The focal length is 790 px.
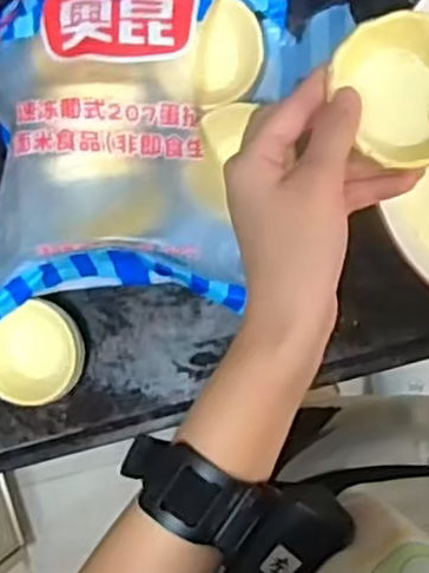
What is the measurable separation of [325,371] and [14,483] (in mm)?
871

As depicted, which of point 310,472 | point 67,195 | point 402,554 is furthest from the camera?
point 67,195

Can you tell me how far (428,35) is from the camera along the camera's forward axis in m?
0.391

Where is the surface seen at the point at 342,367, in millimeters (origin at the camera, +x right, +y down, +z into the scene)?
(88, 56, 538)

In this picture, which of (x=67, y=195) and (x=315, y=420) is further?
(x=315, y=420)

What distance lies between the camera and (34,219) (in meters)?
0.491

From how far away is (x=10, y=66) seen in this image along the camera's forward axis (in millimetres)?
529

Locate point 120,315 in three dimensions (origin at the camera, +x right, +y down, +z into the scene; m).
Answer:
(-0.064, 0.022, 0.560)

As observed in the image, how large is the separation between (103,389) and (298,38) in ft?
0.882

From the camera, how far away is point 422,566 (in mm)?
272

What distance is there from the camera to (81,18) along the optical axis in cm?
50.3

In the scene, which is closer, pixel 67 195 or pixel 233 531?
pixel 233 531

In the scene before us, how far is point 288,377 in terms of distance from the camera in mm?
340

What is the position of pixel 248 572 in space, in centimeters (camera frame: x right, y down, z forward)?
(1.5, 12.9, 34.2)

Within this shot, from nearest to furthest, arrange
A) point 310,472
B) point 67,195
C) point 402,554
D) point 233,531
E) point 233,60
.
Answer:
point 402,554
point 233,531
point 310,472
point 67,195
point 233,60

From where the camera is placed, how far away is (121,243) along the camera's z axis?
1.591ft

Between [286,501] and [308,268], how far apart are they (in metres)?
0.103

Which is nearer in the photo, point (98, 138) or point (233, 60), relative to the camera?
point (98, 138)

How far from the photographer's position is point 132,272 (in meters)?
0.536

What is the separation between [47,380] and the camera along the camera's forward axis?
541 mm

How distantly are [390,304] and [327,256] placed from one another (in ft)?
0.683

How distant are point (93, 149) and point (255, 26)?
131 mm

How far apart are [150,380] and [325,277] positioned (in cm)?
24.2
